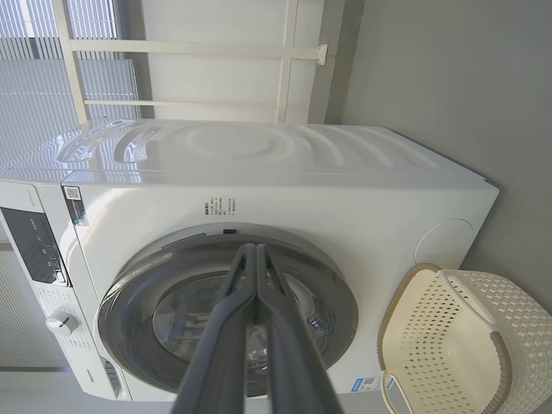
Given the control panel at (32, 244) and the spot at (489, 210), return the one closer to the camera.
The control panel at (32, 244) is closest.

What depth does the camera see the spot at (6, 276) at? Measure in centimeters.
That's 126.5 centimeters.

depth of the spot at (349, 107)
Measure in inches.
I'd say 42.6 inches.

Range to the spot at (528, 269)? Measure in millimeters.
Roughly 439 millimeters from the viewpoint.

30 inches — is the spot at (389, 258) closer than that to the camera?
Yes

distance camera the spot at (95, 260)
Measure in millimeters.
The camera is 421 millimeters from the spot at (95, 260).

